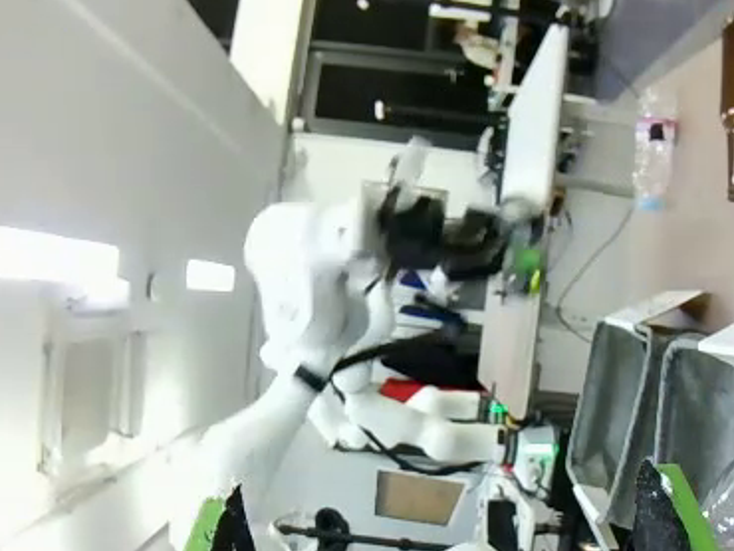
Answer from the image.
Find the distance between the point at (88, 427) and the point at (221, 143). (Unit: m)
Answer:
approximately 1.93 m
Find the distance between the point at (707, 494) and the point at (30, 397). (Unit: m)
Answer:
approximately 2.29 m
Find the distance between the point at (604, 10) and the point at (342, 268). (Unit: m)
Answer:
approximately 4.37 m
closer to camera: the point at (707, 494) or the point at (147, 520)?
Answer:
the point at (707, 494)
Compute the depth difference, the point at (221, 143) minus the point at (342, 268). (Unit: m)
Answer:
approximately 3.26 m
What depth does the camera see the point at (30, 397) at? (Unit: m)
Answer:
approximately 2.31 m
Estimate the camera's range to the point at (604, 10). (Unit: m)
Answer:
approximately 4.48 m
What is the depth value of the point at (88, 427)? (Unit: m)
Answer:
approximately 2.76 m
